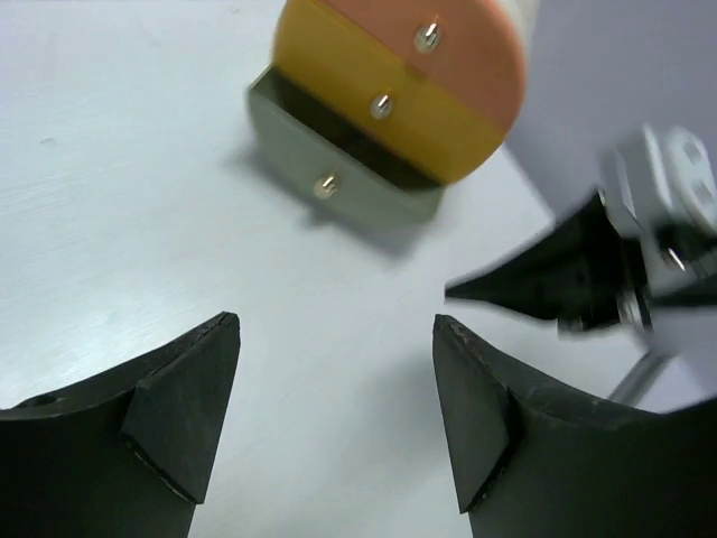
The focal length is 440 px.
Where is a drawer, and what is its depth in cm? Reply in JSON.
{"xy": [325, 53], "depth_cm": 38.4}
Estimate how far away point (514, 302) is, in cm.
28.8
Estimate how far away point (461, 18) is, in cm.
33.2
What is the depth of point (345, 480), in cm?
39.3
